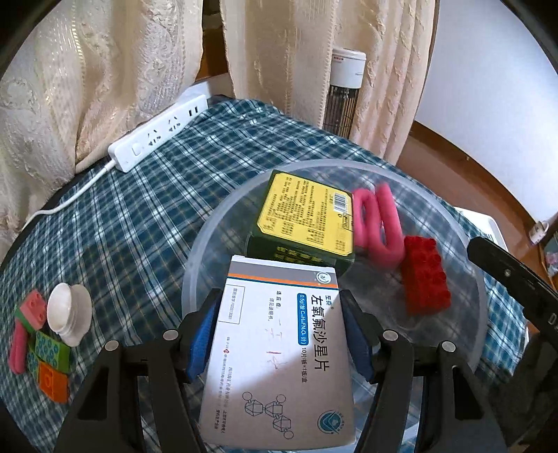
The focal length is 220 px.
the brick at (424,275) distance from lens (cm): 13
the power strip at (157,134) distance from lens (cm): 26
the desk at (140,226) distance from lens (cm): 18
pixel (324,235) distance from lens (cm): 13
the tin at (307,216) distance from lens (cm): 13
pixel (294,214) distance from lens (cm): 14
